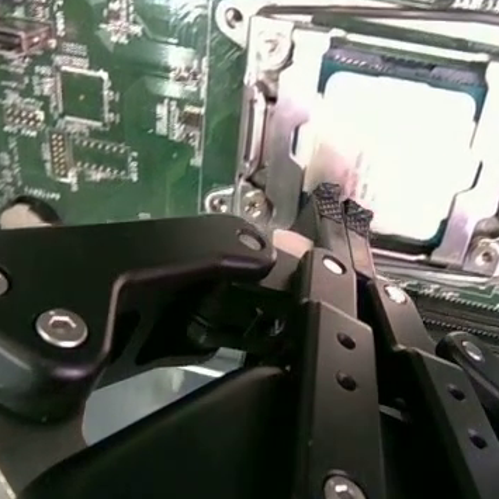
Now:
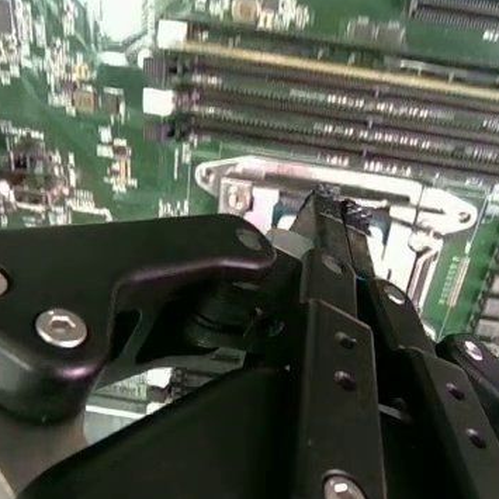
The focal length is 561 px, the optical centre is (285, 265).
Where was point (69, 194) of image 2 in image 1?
[57, 48]
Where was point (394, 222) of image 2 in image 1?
[492, 90]
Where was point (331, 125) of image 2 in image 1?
out of view
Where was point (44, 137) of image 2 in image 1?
out of view
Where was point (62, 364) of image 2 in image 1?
on the gripper
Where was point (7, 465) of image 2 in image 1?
on the gripper
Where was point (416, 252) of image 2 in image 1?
out of view
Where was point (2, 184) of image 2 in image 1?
out of view
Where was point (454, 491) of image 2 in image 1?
on the gripper
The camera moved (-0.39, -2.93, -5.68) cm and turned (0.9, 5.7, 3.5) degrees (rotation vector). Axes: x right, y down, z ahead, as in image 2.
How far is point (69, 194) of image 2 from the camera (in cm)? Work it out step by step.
Same point in image 1: (57, 48)
Lens distortion: small
With the camera's turn undone = (57, 48) rotated by (-0.9, -5.7, -3.5) degrees = (-23, 64)
Disparity in y = 64 - 194 = -130 px
Pixels from centre = 64 - 265 = -201 px
Depth = (focal length × move down - pixels from centre × move ahead) / disparity = (561 × (-2.93) - (-201) × (-5.68)) / (-130) = (-1643.73 - 1141.68) / (-130) = -2785.41 / (-130) = 21.4 cm
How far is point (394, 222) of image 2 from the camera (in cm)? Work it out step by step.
Same point in image 1: (492, 90)
Lens distortion: small
With the camera's turn undone = (492, 90) rotated by (-0.9, -5.7, -3.5) degrees = (420, 94)
Disparity in y = 94 - 222 = -128 px
Pixels from centre = 94 - 265 = -171 px
Depth = (focal length × move down - pixels from centre × move ahead) / disparity = (561 × (-2.93) - (-171) × (-5.68)) / (-128) = (-1643.73 - 971.28) / (-128) = -2615.01 / (-128) = 20.4 cm
